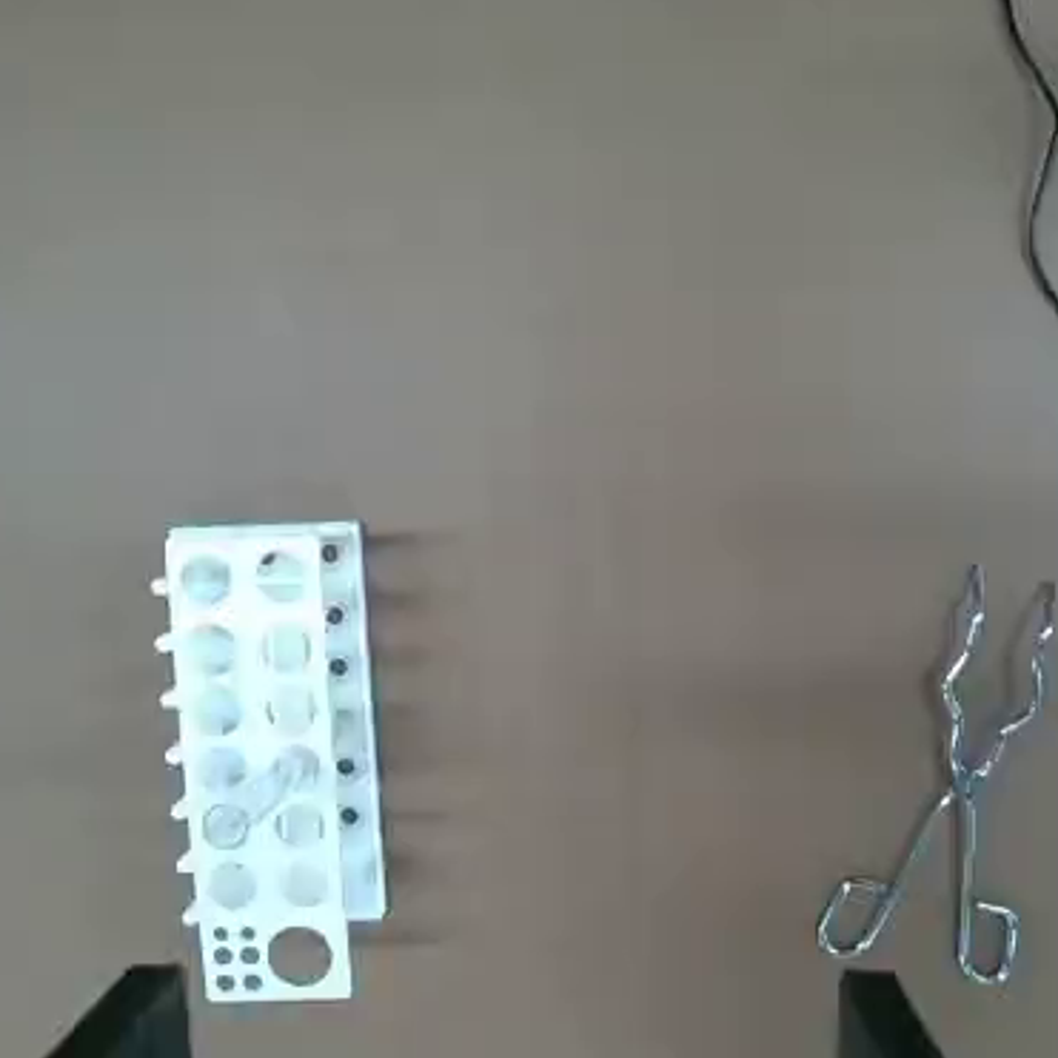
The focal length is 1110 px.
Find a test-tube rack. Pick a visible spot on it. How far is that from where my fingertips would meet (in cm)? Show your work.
Where the fingertips would meet: at (522, 985), depth ~ 15.6 cm
Test-tube rack: at (269, 759), depth ~ 50.8 cm
Forward = object depth - fingertip depth = 50.8 - 15.6 = 35.2 cm
Right of the fingertips ~ -13.5 cm
Down from the fingertips ~ 1.1 cm
Total distance = sqrt(forward**2 + right**2 + down**2) = sqrt(35.2**2 + (-13.5)**2 + 1.1**2) = 37.7 cm
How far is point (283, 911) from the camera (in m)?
0.519
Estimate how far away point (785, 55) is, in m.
0.547
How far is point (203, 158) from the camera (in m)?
0.557
